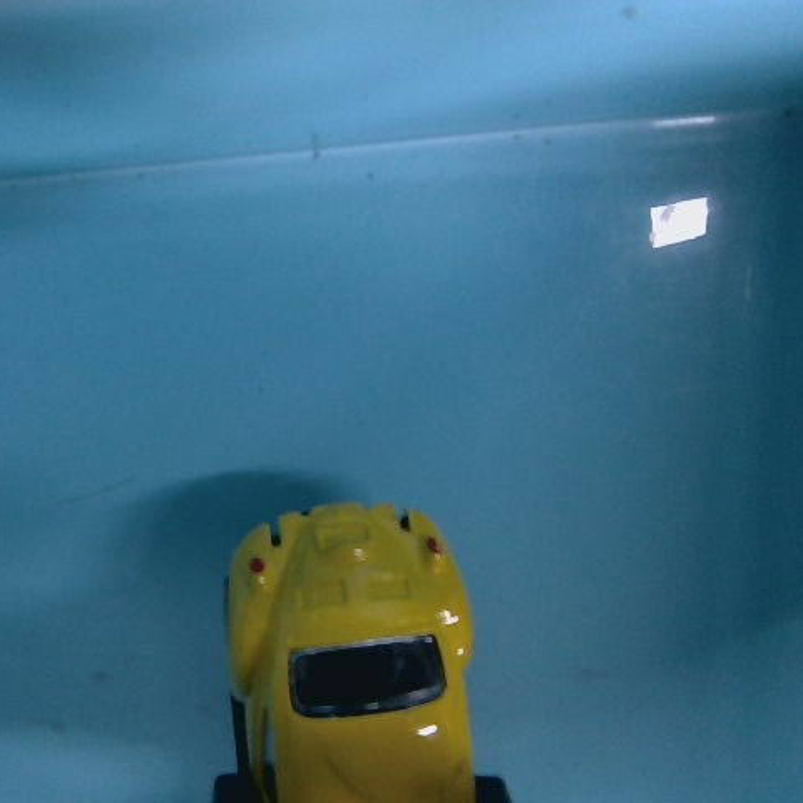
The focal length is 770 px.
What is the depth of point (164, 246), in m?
0.16
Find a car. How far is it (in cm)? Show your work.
Position in the image: (348, 619)
Edge pixels: (230, 653), (470, 653)
Span in the image = 470 - 230 = 240 px
Real span ≈ 4.1 cm
Depth = focal length × real span / span in the image = 770 × 4.1 / 240 = 13.2 cm
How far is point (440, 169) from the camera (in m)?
0.16
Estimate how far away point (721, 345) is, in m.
0.17
